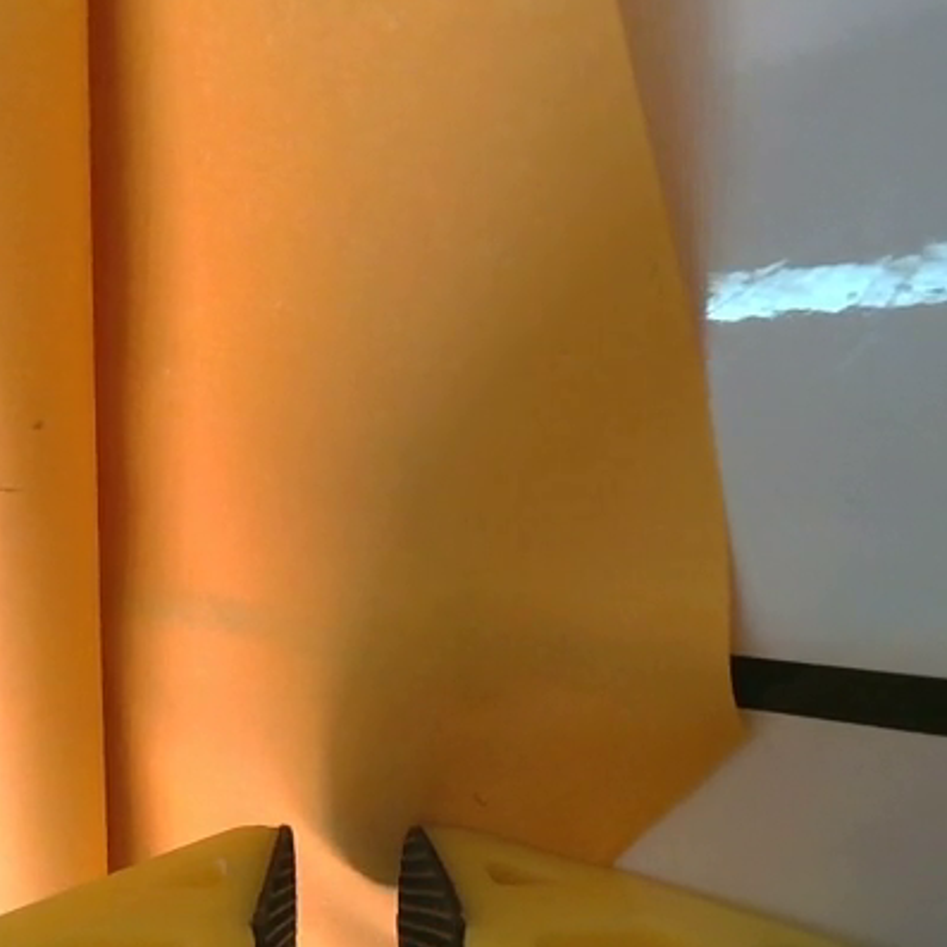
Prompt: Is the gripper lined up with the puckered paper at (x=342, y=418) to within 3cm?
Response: no

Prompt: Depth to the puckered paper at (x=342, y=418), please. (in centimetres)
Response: approximately 8.0cm

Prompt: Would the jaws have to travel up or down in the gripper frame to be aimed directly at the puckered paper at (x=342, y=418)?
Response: up

